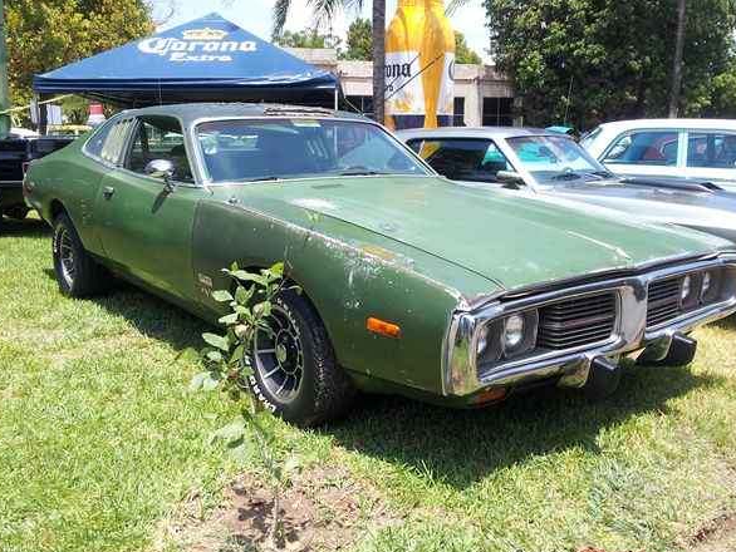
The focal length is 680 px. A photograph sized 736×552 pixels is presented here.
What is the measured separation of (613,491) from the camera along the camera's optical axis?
8.67ft

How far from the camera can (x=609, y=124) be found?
7.84m

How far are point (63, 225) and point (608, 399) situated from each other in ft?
13.6

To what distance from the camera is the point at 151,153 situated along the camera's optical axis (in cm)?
444

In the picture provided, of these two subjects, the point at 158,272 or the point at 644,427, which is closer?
the point at 644,427

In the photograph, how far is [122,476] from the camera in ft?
8.97

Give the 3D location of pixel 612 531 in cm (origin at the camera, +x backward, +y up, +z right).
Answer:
(-242, -91, 87)

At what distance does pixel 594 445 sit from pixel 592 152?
5.32 m

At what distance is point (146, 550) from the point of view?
2309 millimetres

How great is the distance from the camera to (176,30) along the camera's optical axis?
33.6 feet

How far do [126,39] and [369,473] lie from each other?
21.7 metres

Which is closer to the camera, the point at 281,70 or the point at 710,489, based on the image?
the point at 710,489

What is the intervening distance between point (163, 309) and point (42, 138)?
4329 millimetres

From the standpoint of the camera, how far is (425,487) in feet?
8.72

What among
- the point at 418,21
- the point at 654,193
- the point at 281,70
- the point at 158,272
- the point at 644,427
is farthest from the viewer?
the point at 418,21

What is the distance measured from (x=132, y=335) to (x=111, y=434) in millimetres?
1524

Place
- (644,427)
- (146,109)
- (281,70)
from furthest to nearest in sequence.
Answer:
(281,70)
(146,109)
(644,427)

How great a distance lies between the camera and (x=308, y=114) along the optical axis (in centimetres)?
444

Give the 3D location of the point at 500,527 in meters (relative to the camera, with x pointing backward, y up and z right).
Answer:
(-2.42, -0.89, 0.47)

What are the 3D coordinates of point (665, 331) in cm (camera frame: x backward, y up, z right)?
(-307, -25, 134)

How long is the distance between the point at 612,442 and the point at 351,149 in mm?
2395

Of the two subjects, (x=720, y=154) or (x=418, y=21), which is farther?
(x=418, y=21)

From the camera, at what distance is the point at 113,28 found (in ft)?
68.7
